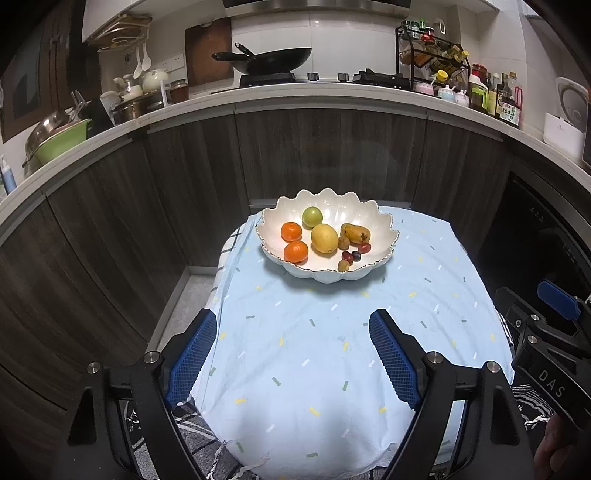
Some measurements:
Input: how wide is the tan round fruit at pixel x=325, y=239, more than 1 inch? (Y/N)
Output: Y.
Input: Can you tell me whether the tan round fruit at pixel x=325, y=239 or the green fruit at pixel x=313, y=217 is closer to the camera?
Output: The tan round fruit.
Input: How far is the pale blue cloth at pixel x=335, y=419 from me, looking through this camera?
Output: Roughly 9.0 inches.
